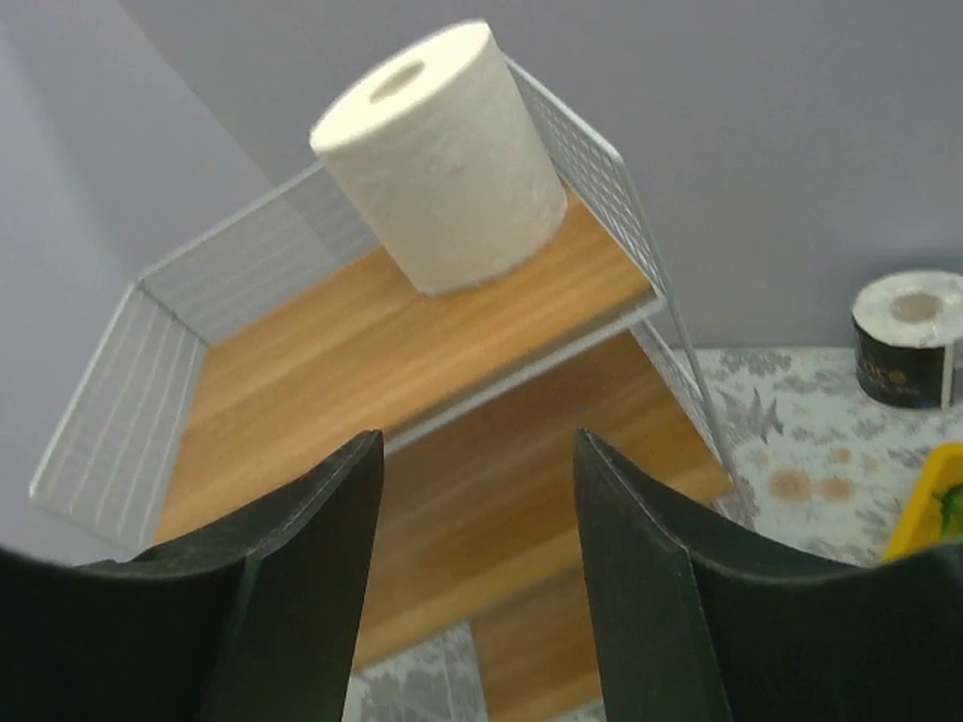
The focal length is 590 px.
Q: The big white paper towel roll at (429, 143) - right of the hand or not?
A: no
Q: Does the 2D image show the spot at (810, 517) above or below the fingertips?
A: below
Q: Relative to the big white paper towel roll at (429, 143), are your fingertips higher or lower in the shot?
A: lower
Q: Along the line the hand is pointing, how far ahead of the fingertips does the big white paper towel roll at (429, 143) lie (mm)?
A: 174
